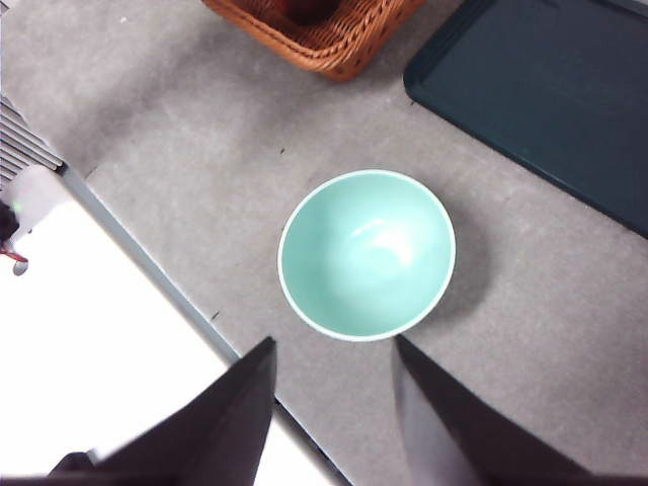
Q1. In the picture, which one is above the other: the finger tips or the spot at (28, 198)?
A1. The spot at (28, 198).

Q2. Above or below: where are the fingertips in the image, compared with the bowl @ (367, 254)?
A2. Below.

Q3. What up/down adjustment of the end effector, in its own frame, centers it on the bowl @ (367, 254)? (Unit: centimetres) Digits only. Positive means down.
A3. +6.7

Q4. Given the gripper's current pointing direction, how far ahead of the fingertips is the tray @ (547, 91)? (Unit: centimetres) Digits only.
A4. 27.2

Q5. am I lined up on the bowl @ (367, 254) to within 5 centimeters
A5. No.

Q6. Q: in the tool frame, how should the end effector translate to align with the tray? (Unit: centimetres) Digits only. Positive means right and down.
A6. (+16.8, -5.2)

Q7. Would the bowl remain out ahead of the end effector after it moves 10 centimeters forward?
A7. Yes.

